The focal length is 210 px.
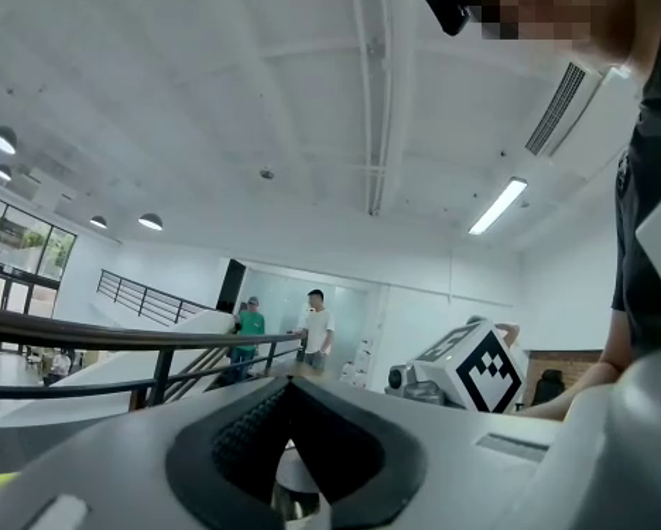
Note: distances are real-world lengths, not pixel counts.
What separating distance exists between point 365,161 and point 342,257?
5.318ft

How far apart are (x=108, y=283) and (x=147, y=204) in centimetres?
265.3

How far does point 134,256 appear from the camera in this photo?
4.407 m

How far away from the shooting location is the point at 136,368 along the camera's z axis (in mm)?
1519

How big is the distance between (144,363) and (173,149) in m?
3.463

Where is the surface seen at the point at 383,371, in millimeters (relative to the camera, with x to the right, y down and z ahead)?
(900, 1697, 3268)

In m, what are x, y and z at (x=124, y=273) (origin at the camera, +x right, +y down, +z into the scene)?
(-5.706, 0.193, 4.316)

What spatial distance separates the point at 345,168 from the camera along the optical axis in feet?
10.390

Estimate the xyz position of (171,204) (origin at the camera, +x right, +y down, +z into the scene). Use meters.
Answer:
(-4.059, -1.656, 4.508)

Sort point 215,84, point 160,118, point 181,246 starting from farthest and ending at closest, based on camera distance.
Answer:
point 181,246 → point 160,118 → point 215,84

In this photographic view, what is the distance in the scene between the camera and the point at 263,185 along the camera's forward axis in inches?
152.08

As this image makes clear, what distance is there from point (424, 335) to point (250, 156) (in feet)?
13.221

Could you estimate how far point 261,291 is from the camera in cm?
536.4

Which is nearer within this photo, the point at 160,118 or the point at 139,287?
the point at 160,118

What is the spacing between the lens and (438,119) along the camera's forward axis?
2000 millimetres

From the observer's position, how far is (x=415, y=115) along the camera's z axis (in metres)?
2.016

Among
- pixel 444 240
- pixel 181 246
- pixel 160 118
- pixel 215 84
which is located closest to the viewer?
pixel 215 84

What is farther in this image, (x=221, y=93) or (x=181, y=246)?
(x=181, y=246)

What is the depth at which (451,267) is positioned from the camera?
3.498 metres

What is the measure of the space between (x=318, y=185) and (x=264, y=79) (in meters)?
2.006

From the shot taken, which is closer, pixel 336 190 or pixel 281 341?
pixel 281 341

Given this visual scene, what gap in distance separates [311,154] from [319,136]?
1.298ft

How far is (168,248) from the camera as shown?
171.48 inches
